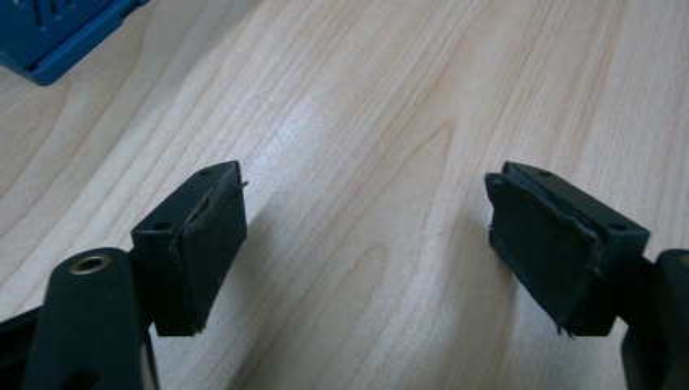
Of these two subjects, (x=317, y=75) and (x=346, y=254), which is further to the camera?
(x=317, y=75)

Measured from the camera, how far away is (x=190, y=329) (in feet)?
0.22

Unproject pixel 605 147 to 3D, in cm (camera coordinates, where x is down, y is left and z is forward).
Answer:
(-1.6, -8.7, 11.6)

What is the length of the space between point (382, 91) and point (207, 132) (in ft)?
0.20

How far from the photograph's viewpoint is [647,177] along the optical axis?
0.11 m

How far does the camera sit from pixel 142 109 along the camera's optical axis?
0.399ft

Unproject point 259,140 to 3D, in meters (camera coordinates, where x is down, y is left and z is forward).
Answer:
(-0.018, 0.028, 0.117)

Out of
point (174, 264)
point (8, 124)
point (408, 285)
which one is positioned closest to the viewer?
point (174, 264)

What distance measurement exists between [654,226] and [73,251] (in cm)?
17.1

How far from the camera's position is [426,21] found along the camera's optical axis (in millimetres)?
140

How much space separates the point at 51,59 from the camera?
0.405ft

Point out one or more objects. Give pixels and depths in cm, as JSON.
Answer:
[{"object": "wooden table", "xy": [390, 121], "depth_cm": 12.0}]

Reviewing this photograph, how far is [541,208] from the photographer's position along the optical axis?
0.07 meters

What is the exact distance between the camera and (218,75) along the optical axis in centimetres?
12.8

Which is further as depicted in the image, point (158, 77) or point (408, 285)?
point (158, 77)

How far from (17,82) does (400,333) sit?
0.515 ft

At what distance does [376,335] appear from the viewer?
9.2cm

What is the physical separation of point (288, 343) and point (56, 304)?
53mm
